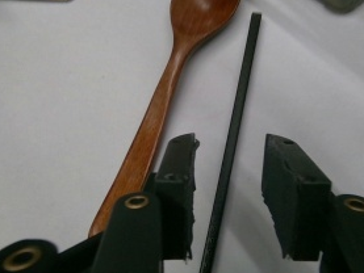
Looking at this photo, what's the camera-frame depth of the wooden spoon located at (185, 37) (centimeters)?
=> Relative to the camera, the wooden spoon located at (185, 37) sits at a depth of 16.1 centimeters.
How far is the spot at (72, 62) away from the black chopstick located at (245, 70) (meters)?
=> The 3D distance between the spot at (72, 62) and the black chopstick located at (245, 70) comes to 0.106 meters.
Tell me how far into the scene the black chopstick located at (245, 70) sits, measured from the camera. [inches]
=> The black chopstick located at (245, 70) sits 6.2 inches from the camera.
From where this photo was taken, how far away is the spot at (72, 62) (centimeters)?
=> The distance from the camera to the spot at (72, 62) is 18.2 centimeters.
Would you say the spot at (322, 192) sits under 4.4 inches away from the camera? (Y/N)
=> Y
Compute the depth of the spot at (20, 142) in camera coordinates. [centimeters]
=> Seen from the camera, the spot at (20, 142) lies at a depth of 16.4 centimeters.
